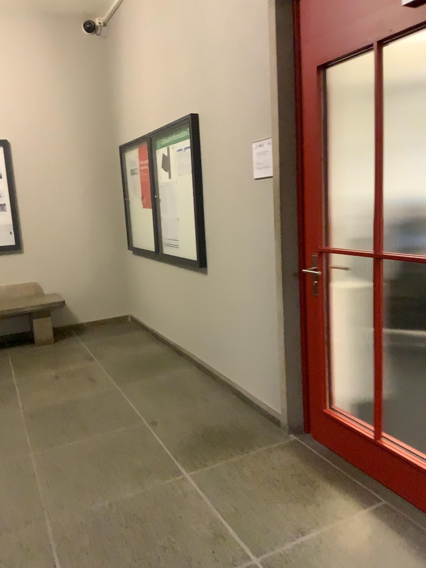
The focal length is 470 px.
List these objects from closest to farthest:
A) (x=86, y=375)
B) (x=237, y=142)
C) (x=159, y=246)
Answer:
1. (x=237, y=142)
2. (x=86, y=375)
3. (x=159, y=246)

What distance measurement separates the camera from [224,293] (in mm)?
3391

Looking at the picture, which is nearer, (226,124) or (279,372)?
(279,372)

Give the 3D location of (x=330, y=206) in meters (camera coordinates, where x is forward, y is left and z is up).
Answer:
(2.48, -0.62, 0.38)

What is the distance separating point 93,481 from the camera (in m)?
2.42

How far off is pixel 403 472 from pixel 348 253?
1.02 m

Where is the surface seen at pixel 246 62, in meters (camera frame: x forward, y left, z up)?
(2.76, -0.20, 1.26)

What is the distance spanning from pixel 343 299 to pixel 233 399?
1032mm

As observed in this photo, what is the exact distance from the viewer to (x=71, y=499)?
2.29 metres

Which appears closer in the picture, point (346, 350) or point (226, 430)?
point (226, 430)

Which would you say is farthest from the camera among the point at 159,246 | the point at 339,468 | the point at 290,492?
the point at 159,246

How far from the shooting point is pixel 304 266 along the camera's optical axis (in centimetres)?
253

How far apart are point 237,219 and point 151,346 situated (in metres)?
2.00

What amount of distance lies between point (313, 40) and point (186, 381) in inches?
98.6

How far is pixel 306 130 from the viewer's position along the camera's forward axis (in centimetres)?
243

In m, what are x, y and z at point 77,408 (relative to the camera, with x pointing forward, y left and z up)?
(3.30, 0.94, -0.91)

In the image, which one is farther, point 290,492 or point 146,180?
point 146,180

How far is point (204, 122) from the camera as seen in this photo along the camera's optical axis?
11.0ft

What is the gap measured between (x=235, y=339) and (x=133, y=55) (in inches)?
125

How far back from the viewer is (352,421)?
7.77 feet

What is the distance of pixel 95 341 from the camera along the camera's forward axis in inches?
191

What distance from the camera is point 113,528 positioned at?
81.3 inches

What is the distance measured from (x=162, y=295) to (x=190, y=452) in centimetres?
218
